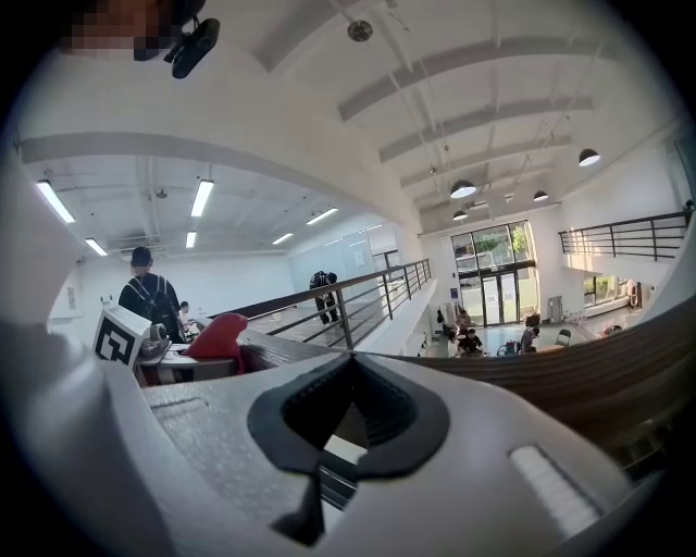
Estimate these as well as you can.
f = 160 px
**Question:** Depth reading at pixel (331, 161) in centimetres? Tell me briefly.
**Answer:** Measured from the camera, pixel (331, 161) is 179 centimetres away.

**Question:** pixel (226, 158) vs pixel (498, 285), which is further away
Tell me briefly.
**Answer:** Given pixel (226, 158) and pixel (498, 285), the farther one from the lens is pixel (498, 285).

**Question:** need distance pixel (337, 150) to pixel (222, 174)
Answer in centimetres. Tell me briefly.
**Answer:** Taking depth into account, pixel (337, 150) and pixel (222, 174) are 252 centimetres apart.

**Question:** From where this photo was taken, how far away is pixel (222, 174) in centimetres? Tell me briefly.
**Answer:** Pixel (222, 174) has a depth from the camera of 249 centimetres.

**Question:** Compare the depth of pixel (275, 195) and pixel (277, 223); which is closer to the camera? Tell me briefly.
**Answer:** Of pixel (275, 195) and pixel (277, 223), the camera is closer to pixel (275, 195).

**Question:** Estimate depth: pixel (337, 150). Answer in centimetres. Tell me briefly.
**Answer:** Pixel (337, 150) has a depth from the camera of 195 centimetres.

